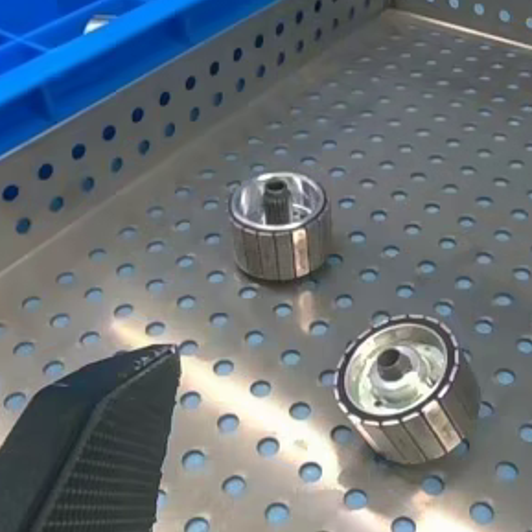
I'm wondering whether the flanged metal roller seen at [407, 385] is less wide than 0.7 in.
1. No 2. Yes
1
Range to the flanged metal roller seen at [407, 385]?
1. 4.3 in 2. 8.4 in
2
